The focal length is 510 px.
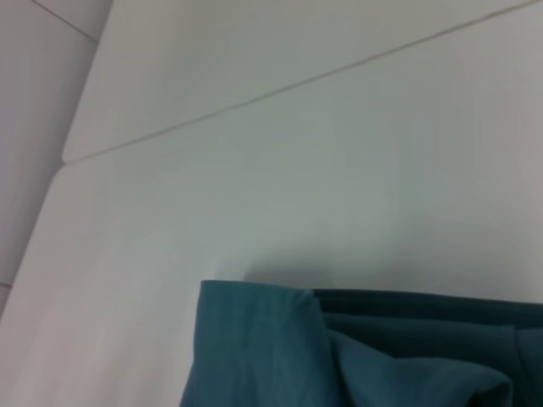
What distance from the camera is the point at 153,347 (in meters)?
0.418

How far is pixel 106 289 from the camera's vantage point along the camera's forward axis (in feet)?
1.662

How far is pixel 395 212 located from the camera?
0.992 ft

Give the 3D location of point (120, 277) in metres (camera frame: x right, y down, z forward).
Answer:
(-0.151, 0.070, 0.498)

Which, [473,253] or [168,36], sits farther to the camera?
[168,36]

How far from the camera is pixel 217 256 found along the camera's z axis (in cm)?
40.3

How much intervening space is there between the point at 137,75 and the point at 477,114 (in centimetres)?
47.4

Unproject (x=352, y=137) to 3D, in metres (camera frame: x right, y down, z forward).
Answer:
(0.051, -0.046, 0.348)

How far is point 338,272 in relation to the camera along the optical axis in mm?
314

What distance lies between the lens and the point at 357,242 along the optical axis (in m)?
0.313

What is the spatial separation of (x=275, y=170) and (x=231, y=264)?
7.9 centimetres

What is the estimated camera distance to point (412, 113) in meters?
0.321

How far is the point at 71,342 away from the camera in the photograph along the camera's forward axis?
20.31 inches

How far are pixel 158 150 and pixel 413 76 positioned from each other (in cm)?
29.7

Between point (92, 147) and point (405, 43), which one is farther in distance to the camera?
point (92, 147)

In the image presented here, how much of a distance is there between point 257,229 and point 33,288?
0.384m

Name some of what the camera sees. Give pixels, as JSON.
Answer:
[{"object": "blue shirt", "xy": [339, 357]}]

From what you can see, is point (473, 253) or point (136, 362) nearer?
point (473, 253)
